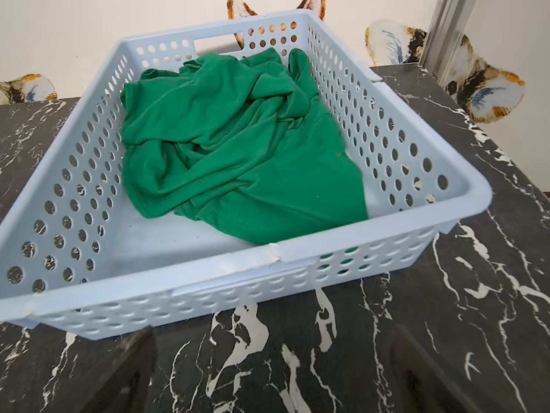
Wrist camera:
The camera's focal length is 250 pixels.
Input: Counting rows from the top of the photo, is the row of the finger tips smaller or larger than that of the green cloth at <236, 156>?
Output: Larger.
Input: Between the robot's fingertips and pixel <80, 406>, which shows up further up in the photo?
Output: The robot's fingertips.
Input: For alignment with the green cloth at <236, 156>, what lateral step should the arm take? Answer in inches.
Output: Left by 1.6 inches.
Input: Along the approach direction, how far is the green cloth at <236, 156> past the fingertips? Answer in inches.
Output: 7.0 inches.
